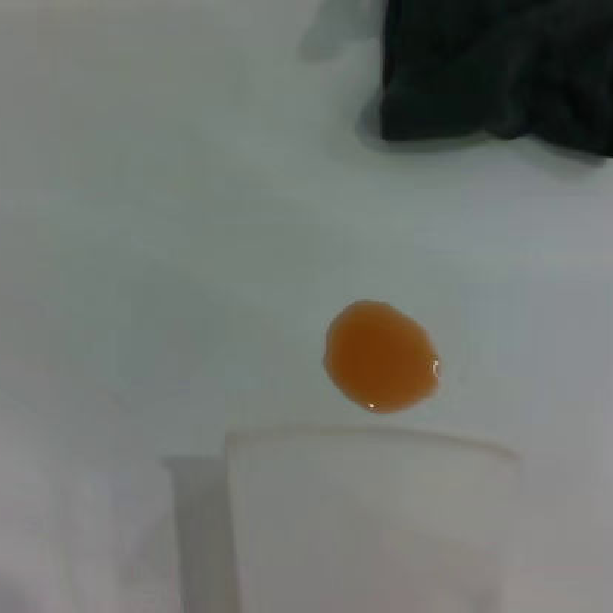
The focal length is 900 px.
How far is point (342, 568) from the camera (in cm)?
25.2
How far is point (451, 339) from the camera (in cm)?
29.4
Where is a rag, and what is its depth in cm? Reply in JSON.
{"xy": [513, 50], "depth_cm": 32.8}
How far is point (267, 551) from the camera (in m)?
0.249
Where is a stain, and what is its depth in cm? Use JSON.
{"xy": [382, 357], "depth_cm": 28.5}
